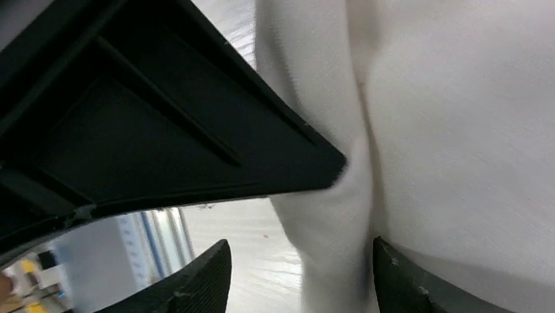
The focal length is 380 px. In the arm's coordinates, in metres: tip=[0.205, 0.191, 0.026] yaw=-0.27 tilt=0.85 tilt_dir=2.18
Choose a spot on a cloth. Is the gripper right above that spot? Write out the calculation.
Cloth: pixel (460, 82)
Going straight down, the gripper lands at: (305, 246)
Gap right in the image ≈ 0.046 m
Gap up in the image ≈ 0.063 m
Image right, in the arm's axes = (cos(yaw), sin(yaw)) = (cos(-0.27), sin(-0.27)) = (0.964, -0.267)
Image up, in the arm's axes = (-sin(yaw), cos(yaw)) = (0.267, 0.964)
Move = gap right × image right + gap up × image up = 0.046 × (0.964, -0.267) + 0.063 × (0.267, 0.964) = (0.061, 0.048) m
New position = tip + move = (0.205, 0.191) + (0.061, 0.048) = (0.266, 0.239) m
Length of the move = √(0.061² + 0.048²) = 0.078 m
Lined up (within 0.02 m)? 0.078 ≥ 0.02, so no
